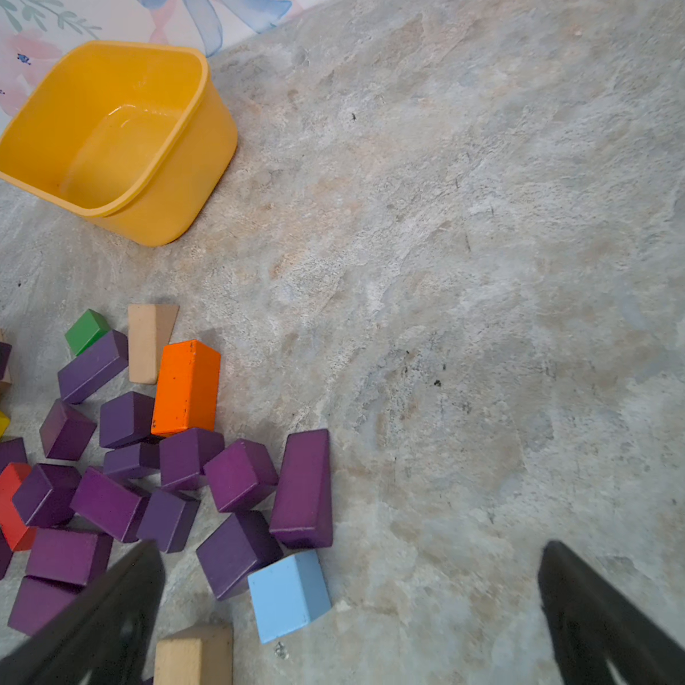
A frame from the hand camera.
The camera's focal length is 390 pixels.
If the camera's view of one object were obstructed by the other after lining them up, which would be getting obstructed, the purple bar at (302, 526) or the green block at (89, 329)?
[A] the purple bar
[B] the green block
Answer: B
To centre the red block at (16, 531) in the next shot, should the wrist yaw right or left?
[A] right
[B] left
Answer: B
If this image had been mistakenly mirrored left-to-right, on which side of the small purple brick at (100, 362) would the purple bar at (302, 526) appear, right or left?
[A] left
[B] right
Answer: A
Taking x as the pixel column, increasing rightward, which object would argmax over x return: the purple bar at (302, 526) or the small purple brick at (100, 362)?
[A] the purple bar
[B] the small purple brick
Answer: A
